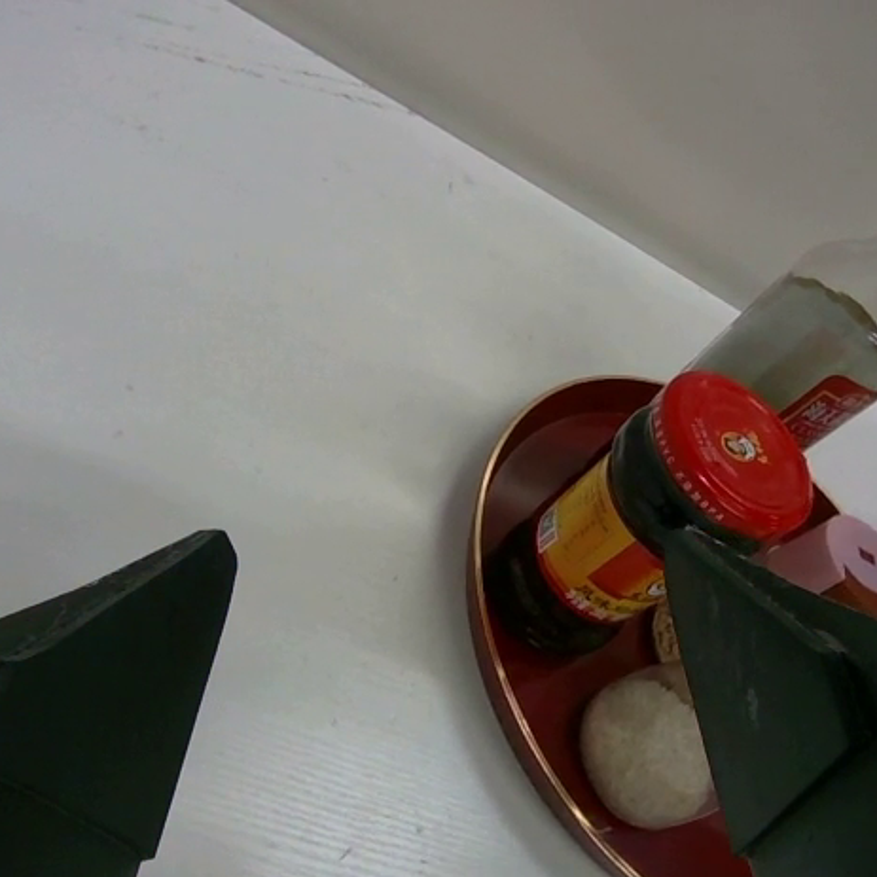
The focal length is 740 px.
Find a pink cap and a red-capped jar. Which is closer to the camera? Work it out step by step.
Pink cap: pixel (843, 559), depth ≈ 29.7 cm
Red-capped jar: pixel (707, 459), depth ≈ 24.3 cm
Comparison: 24.3 < 29.7
Closer: red-capped jar
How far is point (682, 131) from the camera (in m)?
0.557
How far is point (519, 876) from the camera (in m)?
0.280
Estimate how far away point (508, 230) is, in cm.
51.9
